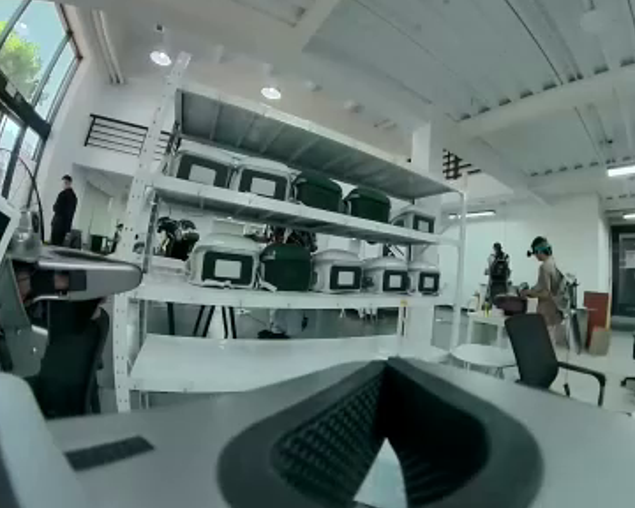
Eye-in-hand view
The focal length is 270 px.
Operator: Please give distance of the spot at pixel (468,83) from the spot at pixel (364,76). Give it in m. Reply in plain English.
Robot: The distance is about 0.9 m.
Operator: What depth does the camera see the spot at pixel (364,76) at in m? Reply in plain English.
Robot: About 1.9 m from the camera.
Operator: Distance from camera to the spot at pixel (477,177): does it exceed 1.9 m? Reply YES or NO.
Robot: YES
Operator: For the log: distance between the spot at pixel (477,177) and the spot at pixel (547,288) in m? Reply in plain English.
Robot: My estimate is 3.0 m.
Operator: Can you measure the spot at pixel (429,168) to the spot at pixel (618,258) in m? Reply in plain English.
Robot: Close to 5.1 m.
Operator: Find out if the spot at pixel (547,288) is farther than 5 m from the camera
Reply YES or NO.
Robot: NO
